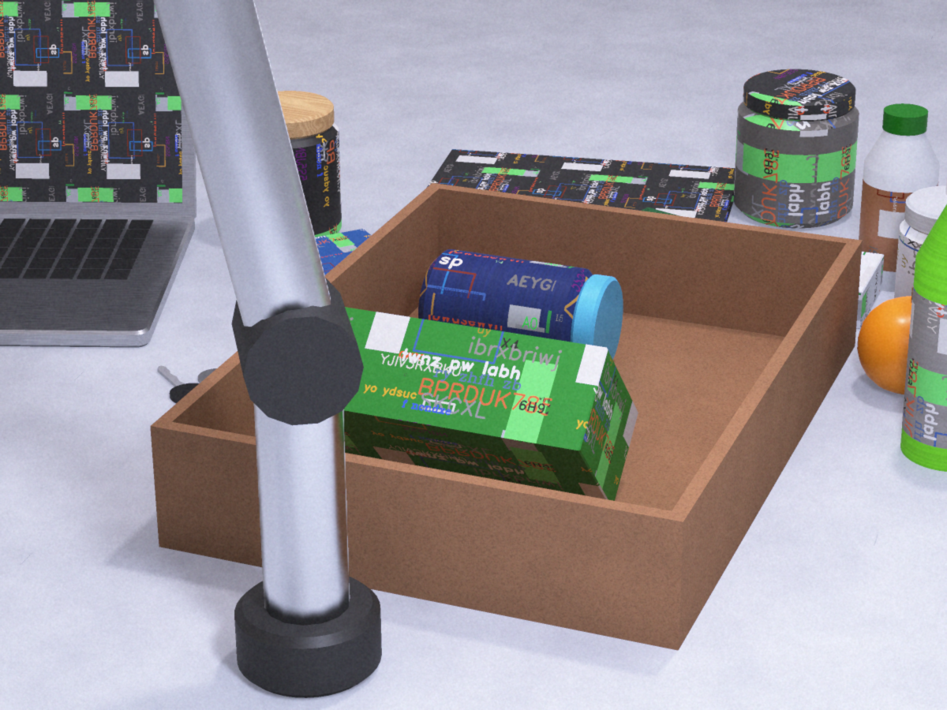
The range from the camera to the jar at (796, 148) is 1.66 meters.
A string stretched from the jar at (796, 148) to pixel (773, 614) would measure 0.55 meters.
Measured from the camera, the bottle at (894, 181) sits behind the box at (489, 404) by 0.31 meters.
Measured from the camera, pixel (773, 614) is 1.20 meters away.
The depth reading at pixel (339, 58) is 2.08 meters.
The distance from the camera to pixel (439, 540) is 1.20 meters.
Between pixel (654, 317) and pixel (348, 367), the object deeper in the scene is pixel (654, 317).
